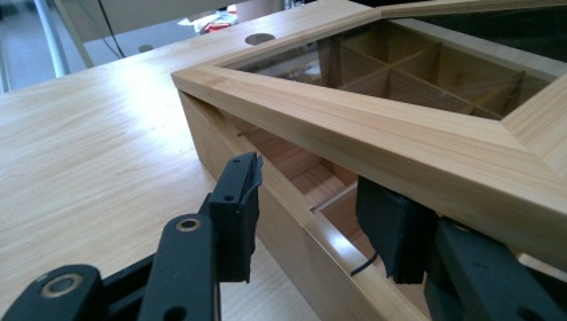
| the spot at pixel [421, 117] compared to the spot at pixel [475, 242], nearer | spot at pixel [475, 242] |
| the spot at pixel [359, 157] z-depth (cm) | 8.3 |
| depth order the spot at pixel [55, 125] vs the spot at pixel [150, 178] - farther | spot at pixel [55, 125] |
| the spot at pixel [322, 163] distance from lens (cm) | 24.7 |
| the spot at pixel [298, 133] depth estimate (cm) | 10.5 |
